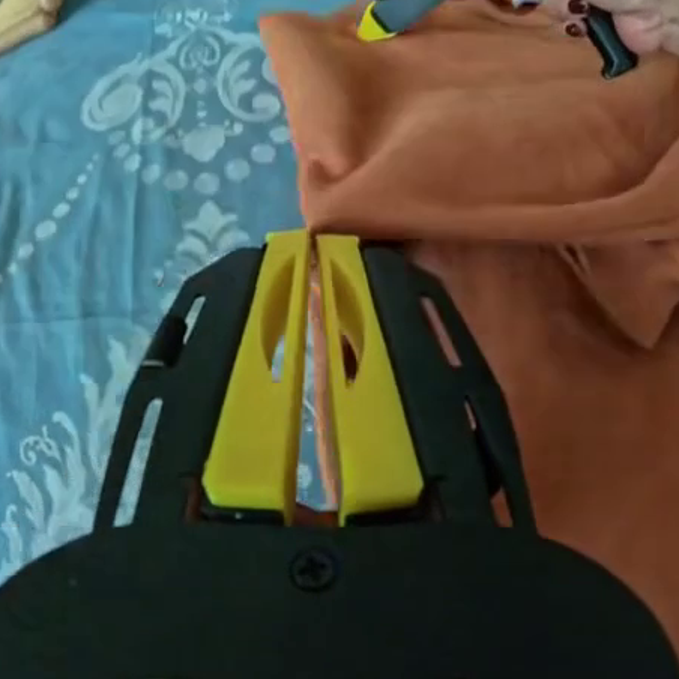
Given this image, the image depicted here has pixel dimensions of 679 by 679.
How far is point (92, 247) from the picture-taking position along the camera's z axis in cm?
29.5

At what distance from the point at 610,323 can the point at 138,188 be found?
1.206 ft

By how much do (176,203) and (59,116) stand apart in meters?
0.23

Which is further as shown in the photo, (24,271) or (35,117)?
(35,117)

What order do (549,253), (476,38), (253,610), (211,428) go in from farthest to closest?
(476,38) > (549,253) > (211,428) > (253,610)

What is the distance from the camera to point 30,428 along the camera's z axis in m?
0.24

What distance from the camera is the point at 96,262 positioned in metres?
0.29

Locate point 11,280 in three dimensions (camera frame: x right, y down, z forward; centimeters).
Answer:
(-27.6, -3.8, 28.8)

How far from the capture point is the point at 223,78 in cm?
35.5

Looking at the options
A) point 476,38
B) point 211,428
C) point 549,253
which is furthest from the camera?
point 476,38

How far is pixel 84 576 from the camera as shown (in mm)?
49

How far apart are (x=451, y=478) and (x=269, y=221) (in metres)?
0.26

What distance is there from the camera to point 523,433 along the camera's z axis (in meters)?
0.22

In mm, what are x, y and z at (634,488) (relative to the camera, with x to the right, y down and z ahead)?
(165, 92, 202)

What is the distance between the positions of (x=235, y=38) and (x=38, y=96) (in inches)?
10.43

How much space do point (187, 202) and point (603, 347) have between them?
312 mm

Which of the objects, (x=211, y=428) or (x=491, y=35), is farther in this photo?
(x=491, y=35)

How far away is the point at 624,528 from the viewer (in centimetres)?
19.6

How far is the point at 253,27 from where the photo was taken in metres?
0.38

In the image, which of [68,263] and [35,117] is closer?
[68,263]

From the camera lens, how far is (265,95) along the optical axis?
340mm

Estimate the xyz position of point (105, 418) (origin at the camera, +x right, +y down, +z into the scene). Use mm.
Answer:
(-148, 56, 247)

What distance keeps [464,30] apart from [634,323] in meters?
0.31
